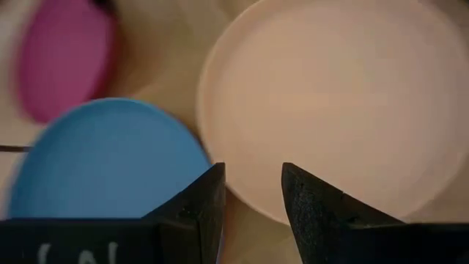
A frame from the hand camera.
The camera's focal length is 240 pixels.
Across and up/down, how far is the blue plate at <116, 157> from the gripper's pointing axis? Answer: left: 12.8 cm / down: 4.5 cm
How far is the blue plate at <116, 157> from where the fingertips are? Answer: 17.6 cm
